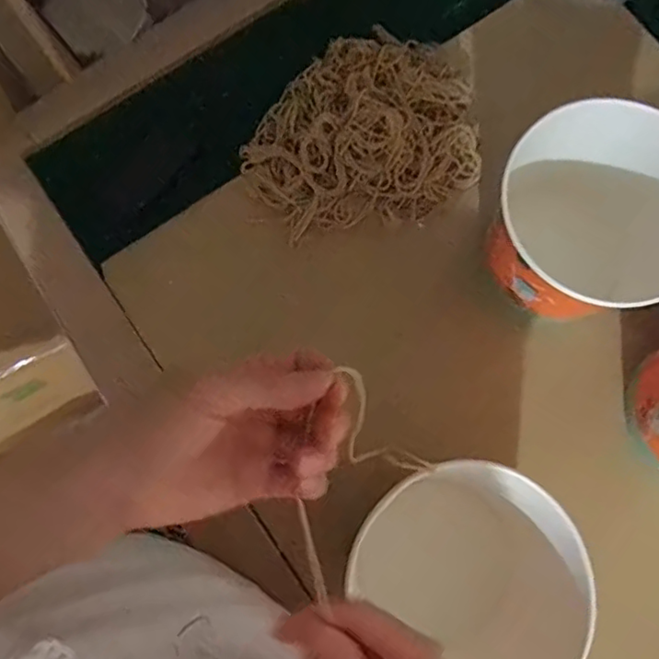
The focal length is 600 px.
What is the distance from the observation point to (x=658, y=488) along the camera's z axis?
0.54 meters

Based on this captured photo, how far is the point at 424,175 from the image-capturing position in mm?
550

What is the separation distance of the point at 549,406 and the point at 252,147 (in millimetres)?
377

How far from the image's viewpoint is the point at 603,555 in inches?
22.02

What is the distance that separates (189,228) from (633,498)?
1.568 ft

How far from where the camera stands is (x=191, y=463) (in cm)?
27.1

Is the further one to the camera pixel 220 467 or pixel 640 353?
pixel 640 353

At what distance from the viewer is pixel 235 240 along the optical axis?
22.37 inches

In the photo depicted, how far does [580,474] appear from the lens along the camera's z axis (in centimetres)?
57.1

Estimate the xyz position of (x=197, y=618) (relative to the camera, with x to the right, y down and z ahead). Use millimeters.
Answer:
(-76, 165, 346)

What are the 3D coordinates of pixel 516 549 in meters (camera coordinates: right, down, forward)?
(0.157, 0.184, 0.506)

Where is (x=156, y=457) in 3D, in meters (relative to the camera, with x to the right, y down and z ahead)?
(-0.073, 0.055, 0.257)

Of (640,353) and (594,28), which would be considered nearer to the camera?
(640,353)

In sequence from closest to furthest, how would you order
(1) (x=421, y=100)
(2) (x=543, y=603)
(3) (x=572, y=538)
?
(3) (x=572, y=538)
(2) (x=543, y=603)
(1) (x=421, y=100)

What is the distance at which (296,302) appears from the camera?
23.02 inches

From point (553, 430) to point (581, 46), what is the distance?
0.40 m

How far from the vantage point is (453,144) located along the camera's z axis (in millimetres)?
544

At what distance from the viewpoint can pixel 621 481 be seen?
55.5cm

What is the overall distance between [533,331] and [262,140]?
0.31 metres

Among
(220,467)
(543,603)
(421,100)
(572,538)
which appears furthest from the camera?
(421,100)

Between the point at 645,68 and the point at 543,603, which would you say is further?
the point at 645,68

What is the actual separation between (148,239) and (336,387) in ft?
1.19
